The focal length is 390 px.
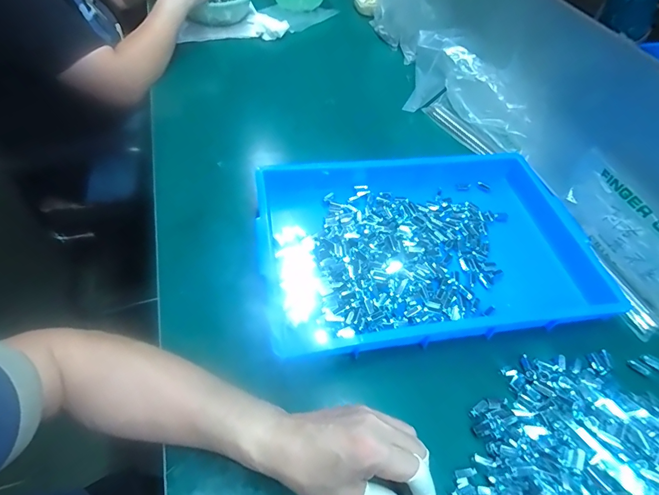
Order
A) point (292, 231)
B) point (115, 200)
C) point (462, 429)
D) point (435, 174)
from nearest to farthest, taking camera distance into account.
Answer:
1. point (462, 429)
2. point (292, 231)
3. point (435, 174)
4. point (115, 200)

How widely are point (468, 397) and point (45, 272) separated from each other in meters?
1.088

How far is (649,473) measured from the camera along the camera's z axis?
13.13 inches

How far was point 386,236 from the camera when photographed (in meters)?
0.527

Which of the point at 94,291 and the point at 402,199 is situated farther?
the point at 94,291

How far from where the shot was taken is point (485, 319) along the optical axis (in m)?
0.438

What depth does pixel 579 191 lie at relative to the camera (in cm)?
55.0

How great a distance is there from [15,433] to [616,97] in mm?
719

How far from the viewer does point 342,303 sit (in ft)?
1.508

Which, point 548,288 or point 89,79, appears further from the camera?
point 89,79

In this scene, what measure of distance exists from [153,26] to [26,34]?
0.211 m

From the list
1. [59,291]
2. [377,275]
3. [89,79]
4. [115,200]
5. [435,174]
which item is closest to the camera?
[377,275]

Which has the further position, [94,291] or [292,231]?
[94,291]

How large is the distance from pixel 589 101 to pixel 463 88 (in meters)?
0.227

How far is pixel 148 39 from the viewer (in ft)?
2.387

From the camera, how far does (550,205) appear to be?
0.570 m

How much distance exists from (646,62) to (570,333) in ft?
1.129

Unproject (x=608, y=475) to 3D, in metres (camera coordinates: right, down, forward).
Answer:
(0.242, 0.198, 0.339)

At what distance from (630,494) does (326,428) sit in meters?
0.260

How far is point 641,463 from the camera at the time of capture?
0.341m

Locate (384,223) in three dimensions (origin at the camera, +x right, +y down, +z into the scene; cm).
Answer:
(7.7, -3.4, 54.8)

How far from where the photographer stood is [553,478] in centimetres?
35.0

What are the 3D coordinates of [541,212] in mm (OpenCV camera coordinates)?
(312, -51, 573)
